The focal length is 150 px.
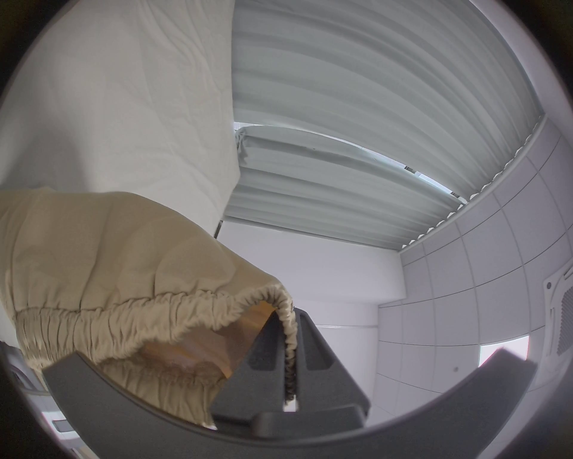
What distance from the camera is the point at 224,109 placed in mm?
780

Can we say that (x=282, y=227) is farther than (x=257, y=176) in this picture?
Yes

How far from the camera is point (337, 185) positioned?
53.60 inches

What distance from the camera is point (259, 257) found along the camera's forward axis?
6.689 ft

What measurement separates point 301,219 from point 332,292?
1071mm

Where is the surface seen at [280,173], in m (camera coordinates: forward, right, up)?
(1.382, -0.051, 0.518)

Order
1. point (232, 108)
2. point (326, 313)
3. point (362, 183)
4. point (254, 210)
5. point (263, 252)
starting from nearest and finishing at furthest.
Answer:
1. point (232, 108)
2. point (362, 183)
3. point (254, 210)
4. point (263, 252)
5. point (326, 313)

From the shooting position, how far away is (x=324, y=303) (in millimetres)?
2320

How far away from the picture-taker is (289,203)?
167.4 centimetres

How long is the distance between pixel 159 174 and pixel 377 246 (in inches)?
102.96

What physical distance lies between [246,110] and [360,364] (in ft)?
12.085

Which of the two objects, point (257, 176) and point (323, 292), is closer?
point (257, 176)

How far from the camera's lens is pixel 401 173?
112.3 cm

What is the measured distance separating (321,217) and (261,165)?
909 millimetres

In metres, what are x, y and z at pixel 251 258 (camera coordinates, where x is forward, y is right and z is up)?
(2.018, -0.459, -0.382)

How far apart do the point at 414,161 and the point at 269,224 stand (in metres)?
1.752

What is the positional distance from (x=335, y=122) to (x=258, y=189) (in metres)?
1.011

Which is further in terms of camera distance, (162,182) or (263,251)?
(263,251)

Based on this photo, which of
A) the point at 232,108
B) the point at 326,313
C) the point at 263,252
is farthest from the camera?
the point at 326,313

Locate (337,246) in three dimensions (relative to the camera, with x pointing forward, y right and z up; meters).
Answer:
(2.186, 0.740, -0.235)

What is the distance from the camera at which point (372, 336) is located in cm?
217.6

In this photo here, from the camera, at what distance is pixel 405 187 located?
1208mm

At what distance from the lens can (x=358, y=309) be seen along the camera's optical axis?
2344 mm
